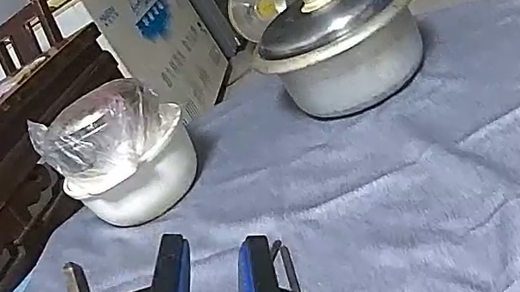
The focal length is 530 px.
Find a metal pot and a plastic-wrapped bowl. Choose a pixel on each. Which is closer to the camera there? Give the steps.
Metal pot: at (348, 46), depth ≈ 52.1 cm
Plastic-wrapped bowl: at (166, 170), depth ≈ 62.2 cm
Comparison: 52.1 < 62.2
Closer: metal pot
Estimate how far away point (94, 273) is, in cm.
59.8
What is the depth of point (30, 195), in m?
0.791
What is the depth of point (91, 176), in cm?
60.9
